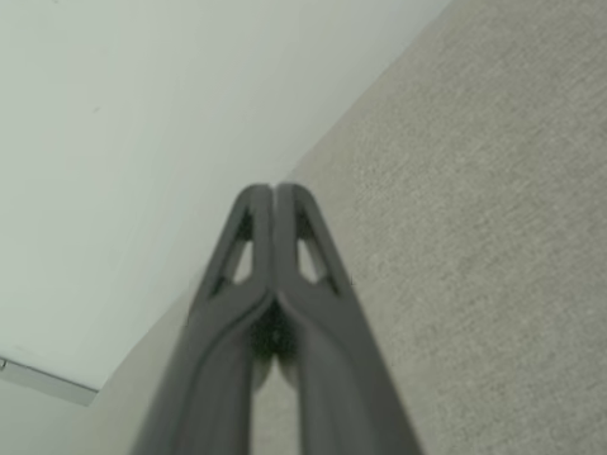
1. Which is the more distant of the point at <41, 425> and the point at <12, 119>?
point at <41, 425>
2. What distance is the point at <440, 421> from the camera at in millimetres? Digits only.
251
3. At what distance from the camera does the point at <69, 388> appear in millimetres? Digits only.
1095
